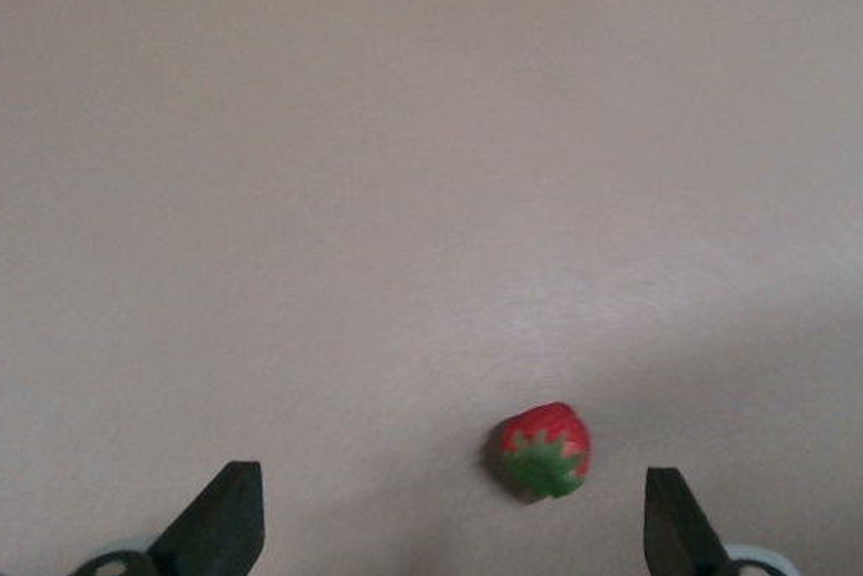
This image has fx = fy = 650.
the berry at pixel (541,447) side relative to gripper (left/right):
Right.
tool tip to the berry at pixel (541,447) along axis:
5 cm.
